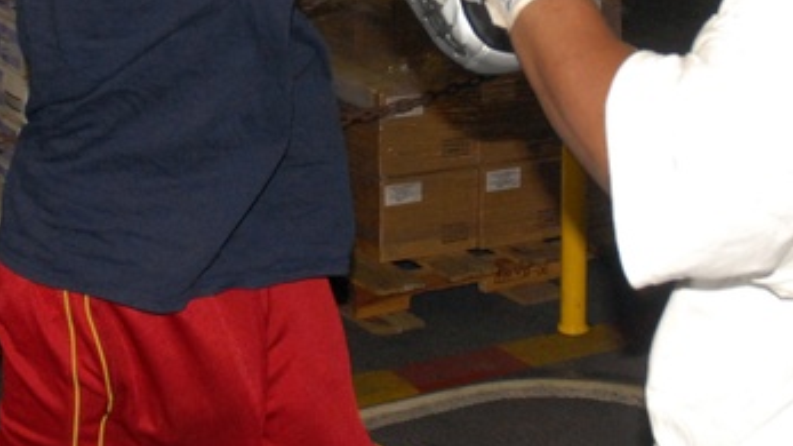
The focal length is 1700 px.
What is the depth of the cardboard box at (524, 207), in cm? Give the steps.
Opposite edges: (521, 161), (521, 246)
Real size ≈ 28.2 cm
Apparent size = 246 − 161 = 85 px
Depth = focal length × real size ÷ apparent size = 1700 × 28.2 ÷ 85 = 564.0 cm
